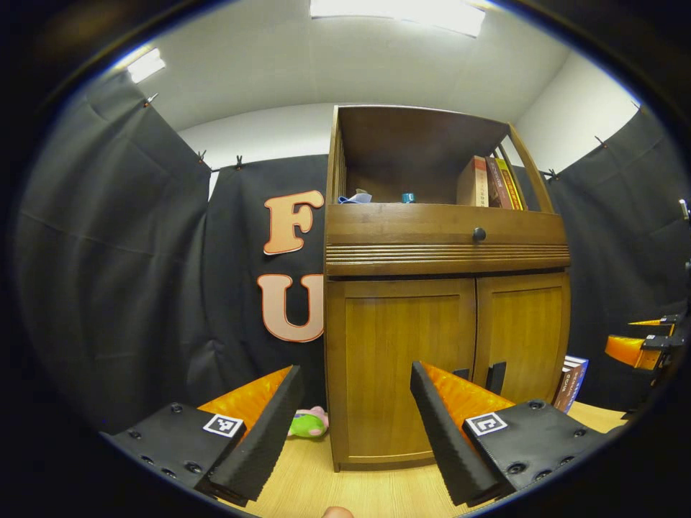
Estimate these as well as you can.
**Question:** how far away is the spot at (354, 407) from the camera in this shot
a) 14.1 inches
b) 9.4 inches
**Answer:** a) 14.1 inches

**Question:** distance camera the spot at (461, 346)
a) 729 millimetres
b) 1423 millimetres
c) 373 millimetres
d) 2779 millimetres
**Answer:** c) 373 millimetres

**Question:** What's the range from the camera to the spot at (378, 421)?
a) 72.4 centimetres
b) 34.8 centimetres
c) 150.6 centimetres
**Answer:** b) 34.8 centimetres

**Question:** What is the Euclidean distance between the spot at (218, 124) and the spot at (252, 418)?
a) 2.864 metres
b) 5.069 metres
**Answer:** a) 2.864 metres

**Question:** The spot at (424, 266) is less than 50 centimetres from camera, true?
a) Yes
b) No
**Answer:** a) Yes

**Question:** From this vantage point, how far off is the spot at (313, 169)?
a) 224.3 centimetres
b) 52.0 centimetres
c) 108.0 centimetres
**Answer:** c) 108.0 centimetres

